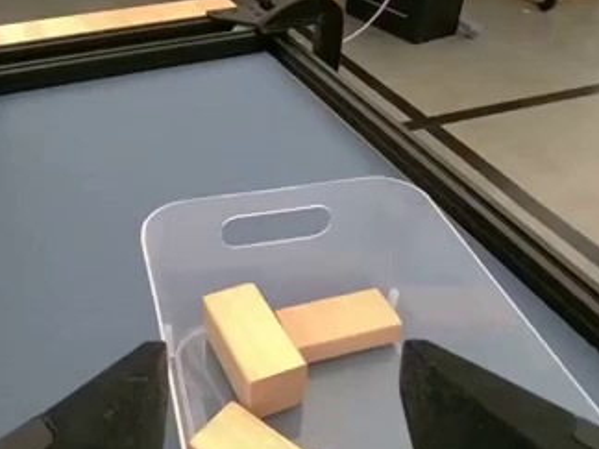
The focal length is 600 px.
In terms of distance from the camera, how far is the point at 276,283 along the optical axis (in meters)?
0.317

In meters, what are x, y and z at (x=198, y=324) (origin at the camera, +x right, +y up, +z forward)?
(-0.055, -0.054, 0.314)

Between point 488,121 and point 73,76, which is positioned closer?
point 73,76

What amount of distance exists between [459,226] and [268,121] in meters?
0.186

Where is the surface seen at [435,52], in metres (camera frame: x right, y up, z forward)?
(0.597, 0.769, 2.837)

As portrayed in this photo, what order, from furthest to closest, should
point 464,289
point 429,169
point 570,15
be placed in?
point 570,15 > point 429,169 > point 464,289

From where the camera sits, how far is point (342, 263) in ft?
1.057

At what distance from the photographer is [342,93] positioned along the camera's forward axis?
0.526 meters

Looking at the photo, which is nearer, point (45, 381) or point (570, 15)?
point (45, 381)

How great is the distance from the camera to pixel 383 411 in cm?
28.6

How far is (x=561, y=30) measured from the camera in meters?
3.143

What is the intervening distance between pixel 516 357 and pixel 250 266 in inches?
5.21

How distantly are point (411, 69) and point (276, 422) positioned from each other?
8.405ft

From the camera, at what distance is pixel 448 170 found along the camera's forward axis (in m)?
0.436

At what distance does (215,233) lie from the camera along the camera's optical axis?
0.949 feet

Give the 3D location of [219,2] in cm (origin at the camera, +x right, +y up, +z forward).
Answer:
(-9.8, 26.4, 72.2)

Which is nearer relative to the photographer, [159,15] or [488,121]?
[159,15]

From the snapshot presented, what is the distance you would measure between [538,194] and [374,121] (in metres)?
1.627

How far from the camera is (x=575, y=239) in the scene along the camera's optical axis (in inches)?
71.20

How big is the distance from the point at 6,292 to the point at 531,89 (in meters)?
2.564

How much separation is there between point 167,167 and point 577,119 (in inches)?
90.20

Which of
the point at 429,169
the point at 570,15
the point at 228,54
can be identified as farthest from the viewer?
the point at 570,15

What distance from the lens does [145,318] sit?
323 mm
